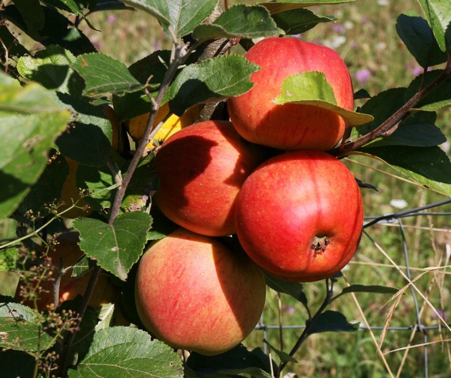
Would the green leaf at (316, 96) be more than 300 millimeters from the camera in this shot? Yes
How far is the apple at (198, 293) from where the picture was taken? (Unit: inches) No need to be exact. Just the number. 20
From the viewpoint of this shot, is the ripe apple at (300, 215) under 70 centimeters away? Yes
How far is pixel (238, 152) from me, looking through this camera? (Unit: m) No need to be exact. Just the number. 0.51
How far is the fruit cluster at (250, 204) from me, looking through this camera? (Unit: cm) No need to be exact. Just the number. 48
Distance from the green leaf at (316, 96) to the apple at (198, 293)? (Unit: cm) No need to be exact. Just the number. 14
